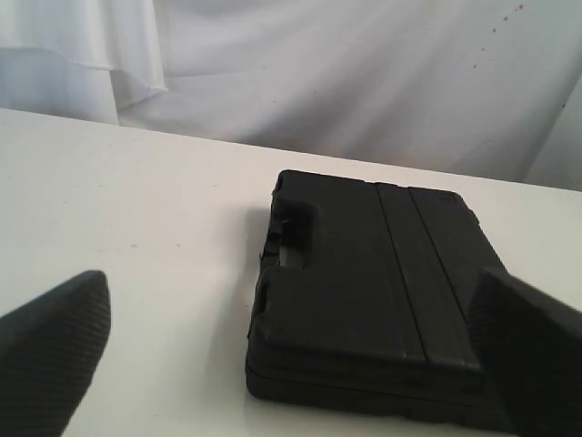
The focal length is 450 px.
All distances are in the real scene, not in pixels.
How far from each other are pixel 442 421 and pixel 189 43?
746 mm

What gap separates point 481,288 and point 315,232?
11.40 inches

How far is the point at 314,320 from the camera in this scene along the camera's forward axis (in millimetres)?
307

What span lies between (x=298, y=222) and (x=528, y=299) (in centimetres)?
36.0

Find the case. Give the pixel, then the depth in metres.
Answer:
(374, 292), 0.341 metres

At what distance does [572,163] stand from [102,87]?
89.5 centimetres

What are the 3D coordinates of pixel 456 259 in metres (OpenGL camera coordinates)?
(0.147, -0.054, -0.397)

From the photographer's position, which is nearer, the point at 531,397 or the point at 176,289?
the point at 531,397

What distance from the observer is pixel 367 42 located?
81.3cm

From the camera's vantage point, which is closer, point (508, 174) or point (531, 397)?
point (531, 397)

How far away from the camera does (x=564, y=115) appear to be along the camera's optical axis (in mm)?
853

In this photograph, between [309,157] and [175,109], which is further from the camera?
[175,109]

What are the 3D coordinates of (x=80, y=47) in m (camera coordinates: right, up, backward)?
(-0.356, 0.256, -0.770)

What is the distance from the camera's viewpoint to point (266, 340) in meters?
0.29

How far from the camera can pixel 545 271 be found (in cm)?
50.1

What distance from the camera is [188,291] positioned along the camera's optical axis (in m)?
0.41

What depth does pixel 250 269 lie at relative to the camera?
443mm

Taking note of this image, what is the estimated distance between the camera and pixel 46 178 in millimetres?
548
